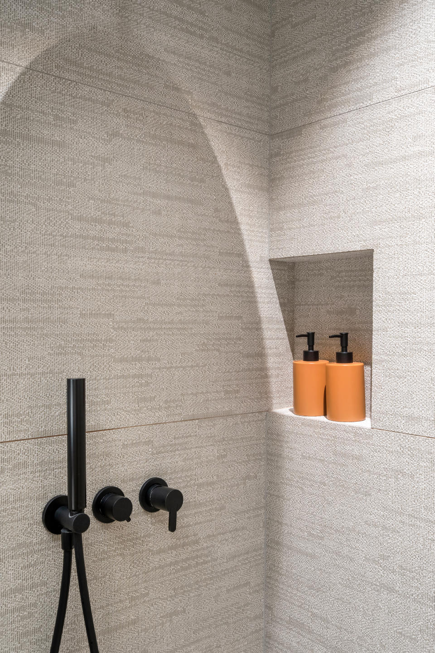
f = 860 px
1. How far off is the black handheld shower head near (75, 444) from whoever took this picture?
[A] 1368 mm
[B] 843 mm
[A]
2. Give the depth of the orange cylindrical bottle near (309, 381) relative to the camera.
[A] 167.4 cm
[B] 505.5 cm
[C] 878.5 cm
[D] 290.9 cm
[A]
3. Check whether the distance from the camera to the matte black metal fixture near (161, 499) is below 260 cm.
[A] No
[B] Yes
[B]
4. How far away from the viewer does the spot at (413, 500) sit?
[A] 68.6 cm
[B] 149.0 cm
[B]
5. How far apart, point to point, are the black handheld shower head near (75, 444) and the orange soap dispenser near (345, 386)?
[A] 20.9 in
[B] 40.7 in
[A]
